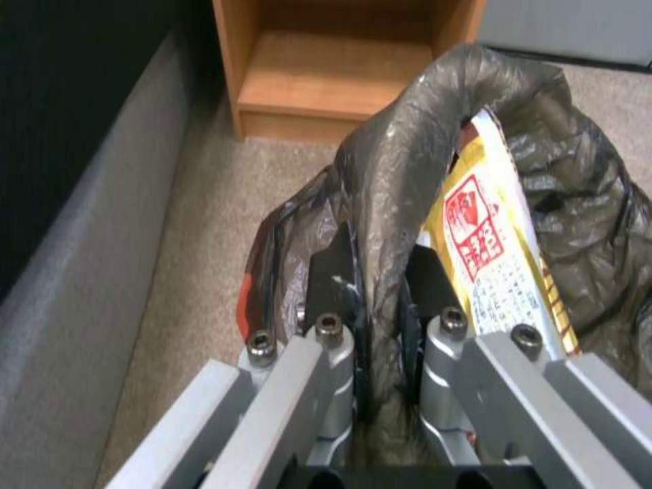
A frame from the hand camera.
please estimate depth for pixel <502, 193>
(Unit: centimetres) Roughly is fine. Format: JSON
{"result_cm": 16}
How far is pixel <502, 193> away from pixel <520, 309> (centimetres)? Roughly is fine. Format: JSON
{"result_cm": 4}
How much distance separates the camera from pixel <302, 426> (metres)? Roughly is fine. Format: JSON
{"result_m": 0.08}
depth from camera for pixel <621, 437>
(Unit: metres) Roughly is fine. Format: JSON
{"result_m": 0.07}
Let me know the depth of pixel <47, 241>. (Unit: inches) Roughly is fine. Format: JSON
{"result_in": 12}
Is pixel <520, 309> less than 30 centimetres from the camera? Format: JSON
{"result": true}
